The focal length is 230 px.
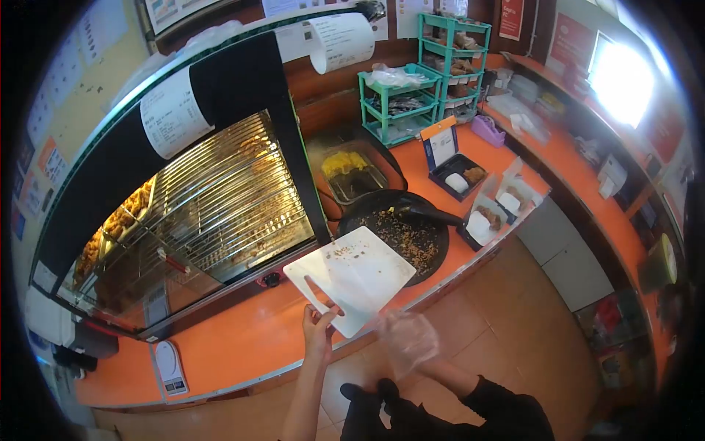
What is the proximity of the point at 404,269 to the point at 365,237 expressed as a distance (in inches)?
5.74

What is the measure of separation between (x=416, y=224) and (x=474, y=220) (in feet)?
0.683

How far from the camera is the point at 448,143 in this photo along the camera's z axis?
85.2 cm

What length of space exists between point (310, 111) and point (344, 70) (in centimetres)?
23.8

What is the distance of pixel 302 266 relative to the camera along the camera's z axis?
1.622ft

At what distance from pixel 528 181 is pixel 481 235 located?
46.3 centimetres

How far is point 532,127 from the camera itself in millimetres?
885

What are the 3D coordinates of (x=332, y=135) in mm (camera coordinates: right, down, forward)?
(-104, -403, 917)

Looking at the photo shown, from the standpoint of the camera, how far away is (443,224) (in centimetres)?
67.4

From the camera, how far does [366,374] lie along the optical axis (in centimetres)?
126.2

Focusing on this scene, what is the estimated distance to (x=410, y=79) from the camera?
0.683 meters

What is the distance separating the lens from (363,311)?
460 millimetres

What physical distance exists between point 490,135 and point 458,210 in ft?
1.898

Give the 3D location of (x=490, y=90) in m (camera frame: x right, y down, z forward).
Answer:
(0.803, -0.829, 0.993)

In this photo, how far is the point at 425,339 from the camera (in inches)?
14.00

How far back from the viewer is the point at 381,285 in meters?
0.536

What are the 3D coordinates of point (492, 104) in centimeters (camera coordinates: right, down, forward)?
(79.9, -73.2, 100.4)
